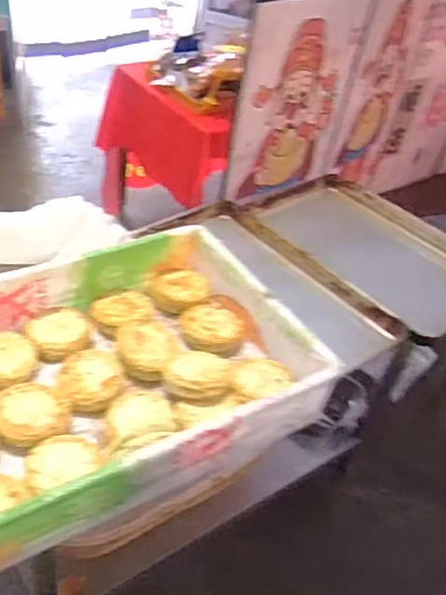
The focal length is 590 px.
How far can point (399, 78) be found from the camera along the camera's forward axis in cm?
233.2

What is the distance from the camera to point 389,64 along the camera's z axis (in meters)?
2.173

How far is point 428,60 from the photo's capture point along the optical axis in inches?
93.21

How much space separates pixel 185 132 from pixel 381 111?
2.430 feet

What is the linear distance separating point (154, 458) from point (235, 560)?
1144mm

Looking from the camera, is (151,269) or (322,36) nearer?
(151,269)

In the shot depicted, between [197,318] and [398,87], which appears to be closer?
[197,318]

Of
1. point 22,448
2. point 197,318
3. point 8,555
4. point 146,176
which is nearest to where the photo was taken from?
point 8,555

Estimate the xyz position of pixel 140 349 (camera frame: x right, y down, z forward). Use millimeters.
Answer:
(-136, 84, 930)

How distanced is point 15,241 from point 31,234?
0.042 metres

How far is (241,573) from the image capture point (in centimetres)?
168.9

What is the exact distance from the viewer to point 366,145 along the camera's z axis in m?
2.385

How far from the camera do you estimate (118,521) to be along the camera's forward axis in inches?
54.08

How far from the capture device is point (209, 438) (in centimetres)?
76.7

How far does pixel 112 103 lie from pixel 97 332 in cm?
190.5

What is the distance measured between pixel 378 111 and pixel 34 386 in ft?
6.097

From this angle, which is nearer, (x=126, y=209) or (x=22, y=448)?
(x=22, y=448)

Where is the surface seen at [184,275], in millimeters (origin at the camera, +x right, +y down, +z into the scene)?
(-76, -39, 1076)

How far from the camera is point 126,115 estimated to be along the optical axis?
2.600 meters

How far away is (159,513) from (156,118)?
62.58 inches

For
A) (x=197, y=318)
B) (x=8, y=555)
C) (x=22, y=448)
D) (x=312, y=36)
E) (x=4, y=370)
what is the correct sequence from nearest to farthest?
1. (x=8, y=555)
2. (x=22, y=448)
3. (x=4, y=370)
4. (x=197, y=318)
5. (x=312, y=36)

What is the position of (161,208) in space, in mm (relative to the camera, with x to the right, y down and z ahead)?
(-292, -405, 2688)

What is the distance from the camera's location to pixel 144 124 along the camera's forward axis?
98.14 inches
